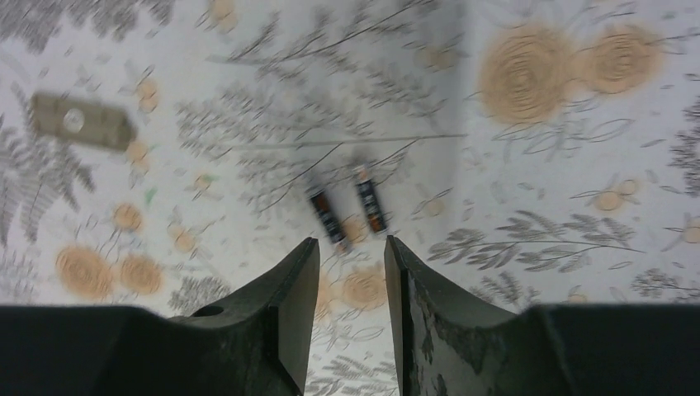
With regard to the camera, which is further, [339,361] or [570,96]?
[339,361]

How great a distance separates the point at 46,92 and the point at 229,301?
20.6cm

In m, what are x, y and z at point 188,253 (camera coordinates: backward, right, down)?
(-0.221, -0.103, 0.032)

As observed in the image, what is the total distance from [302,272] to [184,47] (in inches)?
5.85

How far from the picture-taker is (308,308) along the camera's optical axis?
0.115 metres

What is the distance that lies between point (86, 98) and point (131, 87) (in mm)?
30

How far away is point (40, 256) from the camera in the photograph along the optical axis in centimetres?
23.6

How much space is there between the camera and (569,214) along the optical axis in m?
0.188

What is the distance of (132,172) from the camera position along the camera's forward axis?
210 millimetres

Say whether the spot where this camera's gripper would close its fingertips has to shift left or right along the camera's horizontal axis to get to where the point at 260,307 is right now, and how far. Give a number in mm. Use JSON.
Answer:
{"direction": "left", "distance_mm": 20}

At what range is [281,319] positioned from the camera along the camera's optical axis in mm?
74

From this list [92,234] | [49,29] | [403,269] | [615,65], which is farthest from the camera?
[92,234]

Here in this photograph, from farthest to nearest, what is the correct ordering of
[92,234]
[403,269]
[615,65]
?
[92,234] > [615,65] > [403,269]

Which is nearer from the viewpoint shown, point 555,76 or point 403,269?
point 403,269

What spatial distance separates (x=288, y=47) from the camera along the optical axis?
0.179 meters

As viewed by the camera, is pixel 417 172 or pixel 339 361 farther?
pixel 339 361

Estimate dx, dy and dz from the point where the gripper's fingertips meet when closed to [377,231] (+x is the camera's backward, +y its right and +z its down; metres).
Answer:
(-0.051, 0.014, -0.002)

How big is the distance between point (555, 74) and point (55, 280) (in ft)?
1.076

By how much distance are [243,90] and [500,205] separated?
14.9 centimetres

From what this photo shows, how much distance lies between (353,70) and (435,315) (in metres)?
0.141

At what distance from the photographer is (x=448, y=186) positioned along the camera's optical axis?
0.625ft

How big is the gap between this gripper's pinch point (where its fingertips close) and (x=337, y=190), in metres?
0.055

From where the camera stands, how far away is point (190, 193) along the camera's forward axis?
20.9cm

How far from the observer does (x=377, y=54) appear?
176 mm

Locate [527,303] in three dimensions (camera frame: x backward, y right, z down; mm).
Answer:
(-205, 100, 58)

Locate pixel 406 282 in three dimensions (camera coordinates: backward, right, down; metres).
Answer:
(-0.096, 0.014, 0.022)

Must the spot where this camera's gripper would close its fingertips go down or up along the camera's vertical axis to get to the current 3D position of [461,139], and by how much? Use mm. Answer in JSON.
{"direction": "up", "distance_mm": 50}
